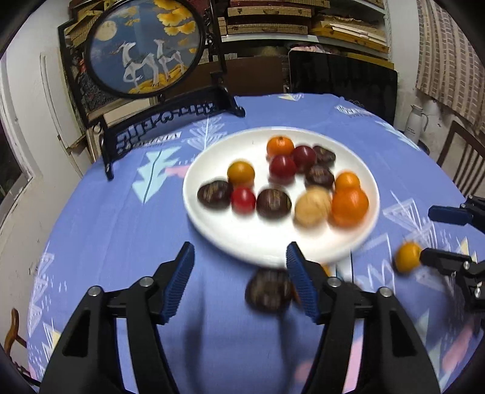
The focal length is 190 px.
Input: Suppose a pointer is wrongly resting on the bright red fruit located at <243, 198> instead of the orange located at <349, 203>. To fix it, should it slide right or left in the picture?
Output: Right
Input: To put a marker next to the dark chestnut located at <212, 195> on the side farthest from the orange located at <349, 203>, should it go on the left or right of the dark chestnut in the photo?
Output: Left
